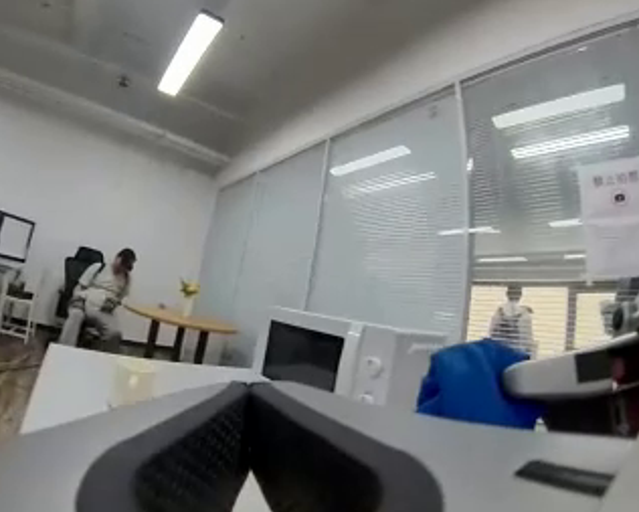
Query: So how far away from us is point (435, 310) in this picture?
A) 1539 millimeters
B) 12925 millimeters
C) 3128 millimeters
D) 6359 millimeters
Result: A
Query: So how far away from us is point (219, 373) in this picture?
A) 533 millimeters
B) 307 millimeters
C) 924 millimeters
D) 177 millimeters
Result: C
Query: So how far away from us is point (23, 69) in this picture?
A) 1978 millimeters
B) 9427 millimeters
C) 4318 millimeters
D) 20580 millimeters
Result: A
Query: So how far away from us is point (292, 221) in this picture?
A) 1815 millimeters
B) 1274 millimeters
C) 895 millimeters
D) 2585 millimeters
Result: D
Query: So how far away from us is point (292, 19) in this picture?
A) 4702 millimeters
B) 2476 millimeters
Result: B
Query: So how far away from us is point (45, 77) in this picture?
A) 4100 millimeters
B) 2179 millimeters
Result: B
